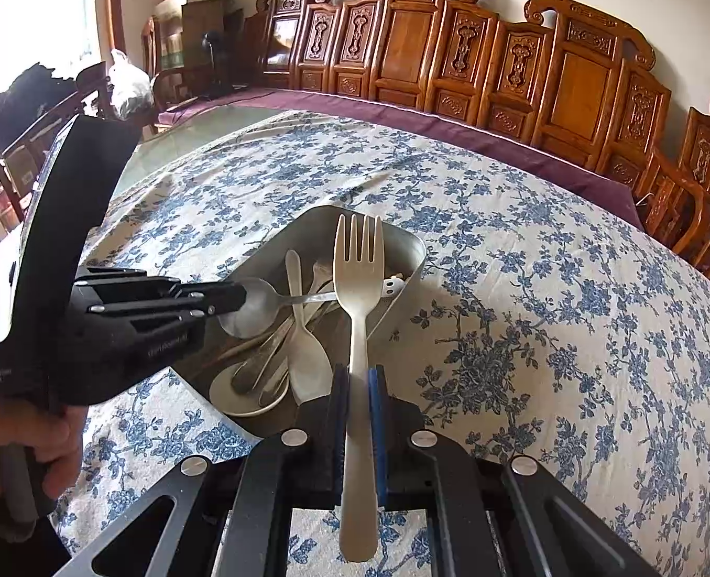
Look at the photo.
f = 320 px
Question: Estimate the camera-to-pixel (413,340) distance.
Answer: About 26.7 centimetres

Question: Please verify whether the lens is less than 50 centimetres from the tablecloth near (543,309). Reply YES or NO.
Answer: YES

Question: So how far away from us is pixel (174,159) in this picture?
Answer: About 54.3 centimetres

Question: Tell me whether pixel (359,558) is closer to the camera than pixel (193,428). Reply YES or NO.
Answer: YES

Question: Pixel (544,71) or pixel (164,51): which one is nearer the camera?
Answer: Pixel (544,71)

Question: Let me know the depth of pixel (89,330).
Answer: About 8.6 centimetres

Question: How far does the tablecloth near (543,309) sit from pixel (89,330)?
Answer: About 35.5 centimetres

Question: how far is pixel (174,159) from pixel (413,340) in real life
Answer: About 58.5 centimetres

